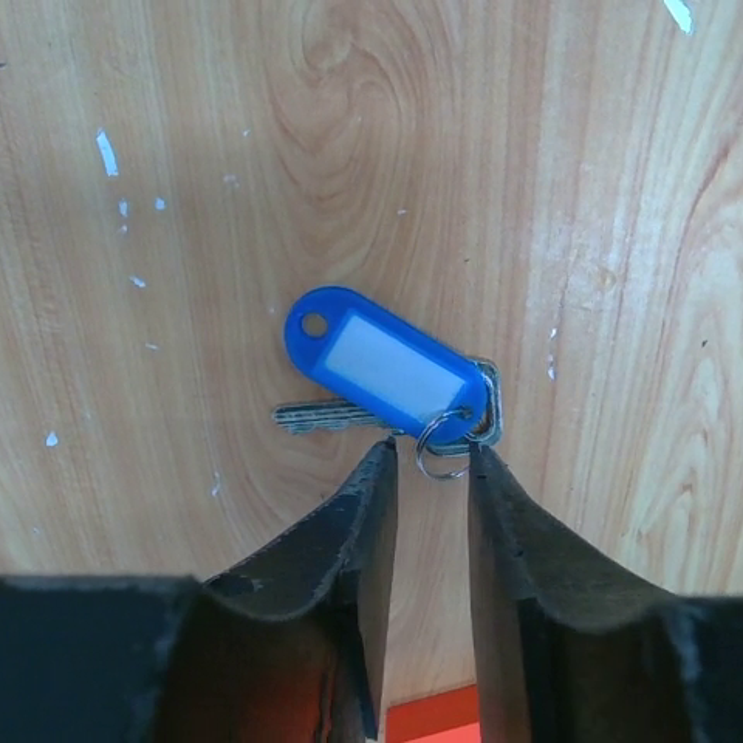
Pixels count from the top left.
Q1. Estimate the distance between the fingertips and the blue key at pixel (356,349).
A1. roughly 2.9 centimeters

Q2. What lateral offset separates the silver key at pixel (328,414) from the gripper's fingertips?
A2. left by 2.4 centimeters

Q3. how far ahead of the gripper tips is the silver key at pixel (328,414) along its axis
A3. roughly 1.2 centimeters

